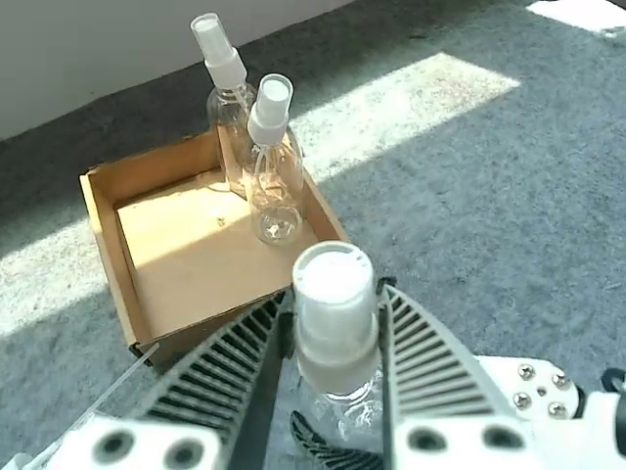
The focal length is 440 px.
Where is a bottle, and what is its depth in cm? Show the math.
Location: (272, 166)
Edges: (245, 162), (301, 156)
Size in the image = sqrt((301 - 245)^2 + (162 - 156)^2) = 56 px
True size ≈ 3.9 cm
Depth = focal length * true size / size in the image = 440 * 3.9 / 56 = 30.6 cm
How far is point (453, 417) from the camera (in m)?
0.08
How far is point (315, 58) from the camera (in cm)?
47.2
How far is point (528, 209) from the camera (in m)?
0.36
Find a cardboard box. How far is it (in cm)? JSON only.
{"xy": [186, 261], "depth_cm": 33.5}
